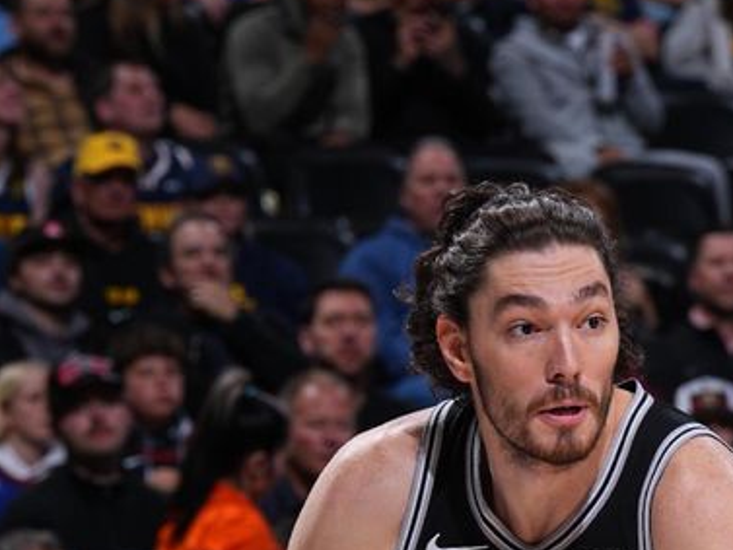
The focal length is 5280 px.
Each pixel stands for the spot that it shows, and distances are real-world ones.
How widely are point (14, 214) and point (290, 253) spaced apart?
4.43 ft

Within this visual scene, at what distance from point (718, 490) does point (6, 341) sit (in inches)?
443

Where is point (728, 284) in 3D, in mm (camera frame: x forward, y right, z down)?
(20521, 1406, 38)

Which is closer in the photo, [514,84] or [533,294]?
[533,294]

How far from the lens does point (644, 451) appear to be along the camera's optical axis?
8.25 meters

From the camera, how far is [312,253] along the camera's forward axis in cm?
2169

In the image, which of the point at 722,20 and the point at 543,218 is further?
the point at 722,20

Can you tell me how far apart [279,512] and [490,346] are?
958 centimetres

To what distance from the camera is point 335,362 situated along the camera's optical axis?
63.1 feet

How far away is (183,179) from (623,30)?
402cm

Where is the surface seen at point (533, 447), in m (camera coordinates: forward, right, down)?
(8.02, 0.25, 0.26)

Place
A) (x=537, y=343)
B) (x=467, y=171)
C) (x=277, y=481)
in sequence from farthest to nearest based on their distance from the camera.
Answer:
(x=467, y=171)
(x=277, y=481)
(x=537, y=343)

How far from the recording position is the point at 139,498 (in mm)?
17513

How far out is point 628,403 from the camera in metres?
8.49

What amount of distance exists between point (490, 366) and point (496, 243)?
0.23 metres

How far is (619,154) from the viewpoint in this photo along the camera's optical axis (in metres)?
24.1

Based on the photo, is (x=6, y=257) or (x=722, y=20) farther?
(x=722, y=20)

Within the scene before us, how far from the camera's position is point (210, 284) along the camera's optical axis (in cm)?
1965

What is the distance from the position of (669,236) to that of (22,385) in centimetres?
570

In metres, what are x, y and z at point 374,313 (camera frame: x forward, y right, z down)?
(19.69, 0.03, 0.14)

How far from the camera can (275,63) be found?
23.0m

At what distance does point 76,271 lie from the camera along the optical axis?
19331mm

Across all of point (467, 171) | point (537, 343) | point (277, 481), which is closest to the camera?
point (537, 343)
